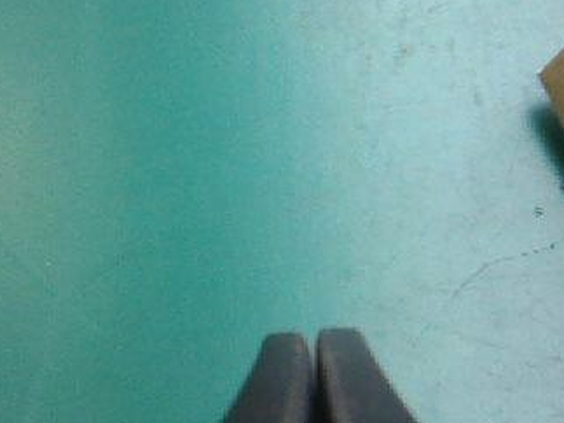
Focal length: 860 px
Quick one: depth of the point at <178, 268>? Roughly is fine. 30 cm
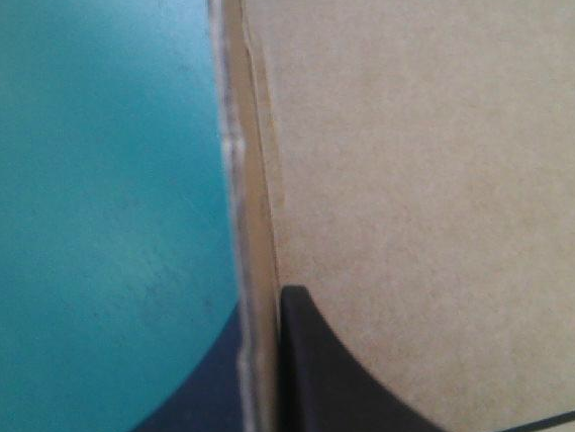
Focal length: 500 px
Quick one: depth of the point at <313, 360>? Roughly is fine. 8 cm
